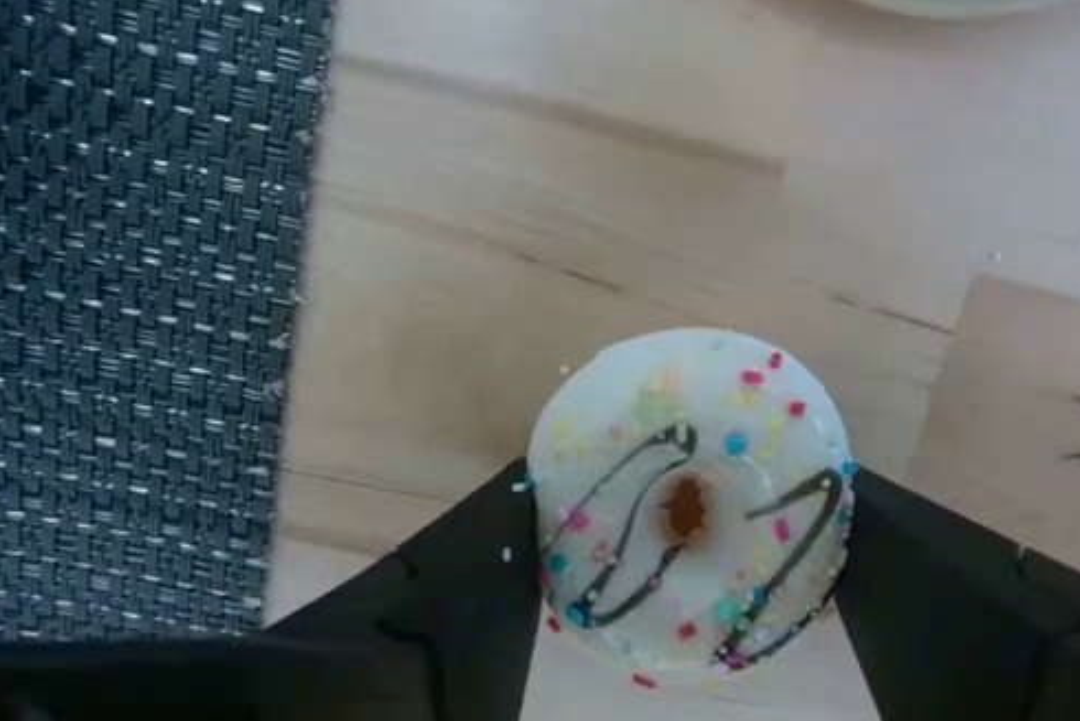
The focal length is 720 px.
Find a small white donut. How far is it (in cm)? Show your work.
Position in the image: (693, 466)
Edges: (674, 329), (719, 675)
Size in pixels = sqrt((719 - 674)**2 + (675 - 329)**2) = 349 px
Physical size ~ 4.6 cm
Distance = focal length * physical size / size in pixels = 720 * 4.6 / 349 = 9.5 cm
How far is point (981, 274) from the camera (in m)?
0.11
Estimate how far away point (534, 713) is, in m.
0.13
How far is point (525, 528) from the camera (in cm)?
8.8
